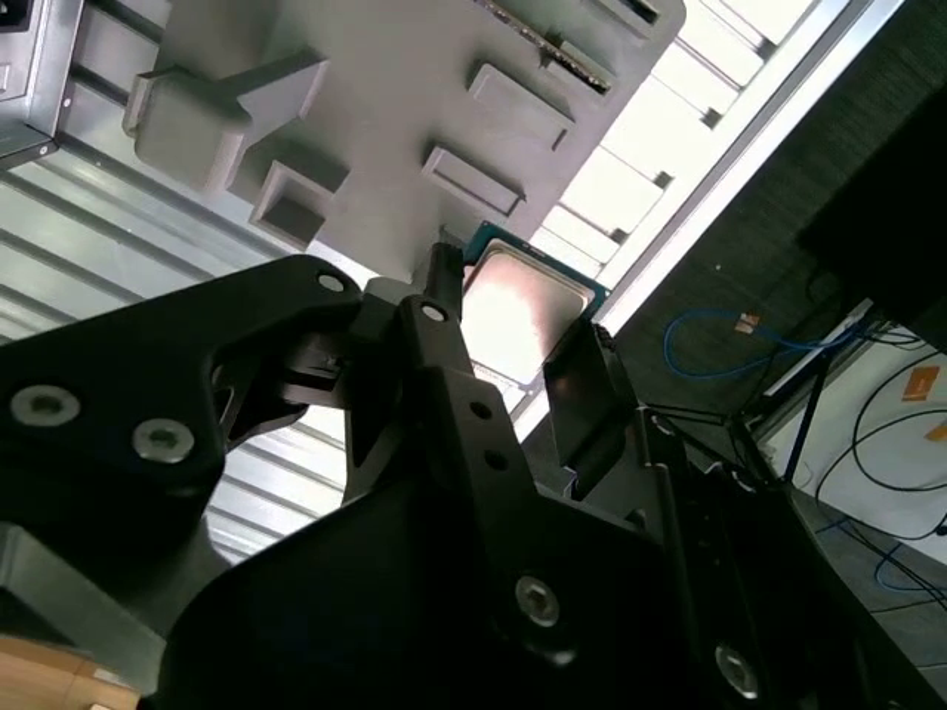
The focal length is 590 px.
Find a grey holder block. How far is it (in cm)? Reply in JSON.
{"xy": [527, 114], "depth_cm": 29.8}
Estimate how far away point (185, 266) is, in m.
0.366
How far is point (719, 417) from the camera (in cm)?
133.5
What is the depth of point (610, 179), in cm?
33.2
